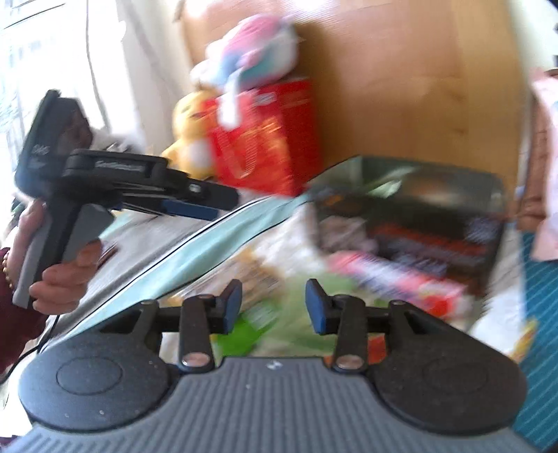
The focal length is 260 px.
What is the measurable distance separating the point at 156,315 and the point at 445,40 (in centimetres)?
39.7

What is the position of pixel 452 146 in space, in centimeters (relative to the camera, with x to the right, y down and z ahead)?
(26.1, -11.2, 30.1)

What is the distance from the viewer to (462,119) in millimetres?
265

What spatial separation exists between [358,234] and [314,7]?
37.4 cm

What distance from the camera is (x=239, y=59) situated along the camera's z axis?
31.8 cm

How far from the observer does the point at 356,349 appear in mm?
60

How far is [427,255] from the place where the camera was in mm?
189

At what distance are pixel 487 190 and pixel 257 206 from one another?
317 millimetres

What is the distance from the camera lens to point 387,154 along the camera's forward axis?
382 millimetres

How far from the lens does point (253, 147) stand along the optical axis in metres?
0.432

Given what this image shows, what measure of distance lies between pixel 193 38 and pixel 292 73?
0.352 m

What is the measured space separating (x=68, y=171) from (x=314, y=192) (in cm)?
20.6

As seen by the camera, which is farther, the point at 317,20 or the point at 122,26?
the point at 122,26

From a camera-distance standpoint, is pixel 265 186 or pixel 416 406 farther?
pixel 265 186

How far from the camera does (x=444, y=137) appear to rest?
30.2cm

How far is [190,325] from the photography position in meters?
0.072

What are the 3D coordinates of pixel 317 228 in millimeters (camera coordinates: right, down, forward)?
(46, 5, 266)

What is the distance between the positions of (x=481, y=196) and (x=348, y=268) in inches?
5.37

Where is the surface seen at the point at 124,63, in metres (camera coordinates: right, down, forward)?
(-0.457, -0.494, 0.595)

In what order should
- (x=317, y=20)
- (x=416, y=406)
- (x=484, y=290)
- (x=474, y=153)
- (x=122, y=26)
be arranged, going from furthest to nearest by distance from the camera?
(x=122, y=26), (x=317, y=20), (x=474, y=153), (x=484, y=290), (x=416, y=406)

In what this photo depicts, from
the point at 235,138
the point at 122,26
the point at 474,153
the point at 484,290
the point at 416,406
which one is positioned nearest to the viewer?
the point at 416,406

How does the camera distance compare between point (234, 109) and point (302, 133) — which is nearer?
point (234, 109)

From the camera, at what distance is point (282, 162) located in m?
0.407
